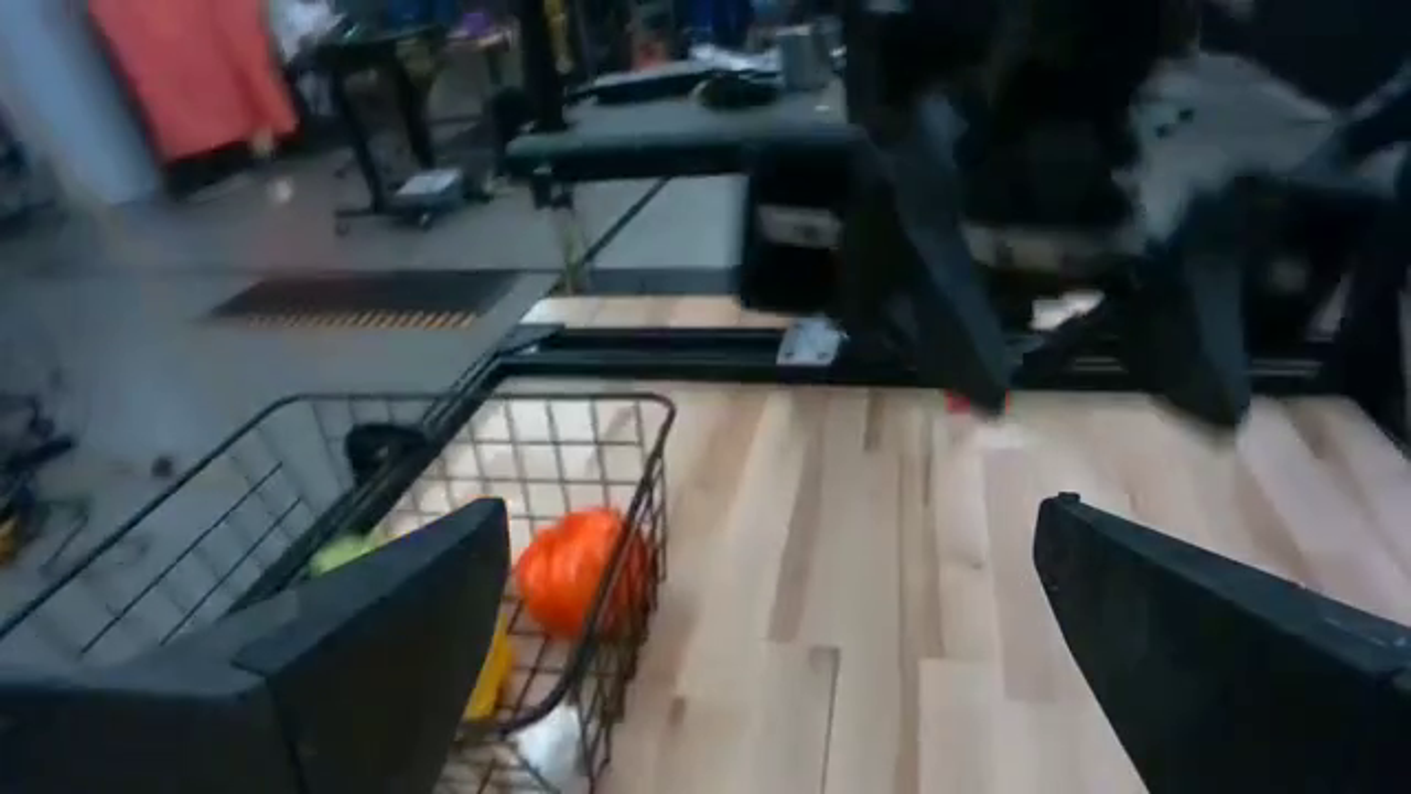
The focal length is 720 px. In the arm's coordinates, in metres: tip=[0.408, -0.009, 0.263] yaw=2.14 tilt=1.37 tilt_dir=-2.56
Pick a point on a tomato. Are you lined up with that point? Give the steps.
Tomato: at (561, 565)
Going straight down, the gripper lands: below the picture
Error right in the picture ≈ -0.116 m
Error up in the picture ≈ 0.216 m
Picture right, in the arm's axes = (cos(yaw), sin(yaw)) = (cos(2.14), sin(2.14)) = (-0.539, 0.842)
Picture up, in the arm's axes = (-sin(yaw), cos(yaw)) = (-0.842, -0.539)
Move = error right · picture right + error up · picture up = -0.116 · (-0.539, 0.842) + 0.216 · (-0.842, -0.539) = (-0.119, -0.214) m
New position = tip + move = (0.408, -0.009) + (-0.119, -0.214) = (0.289, -0.223) m
Length of the move = √((-0.119)² + (-0.214)²) = 0.245 m
Lined up (within 0.02 m)? 0.245 ≥ 0.02, so no
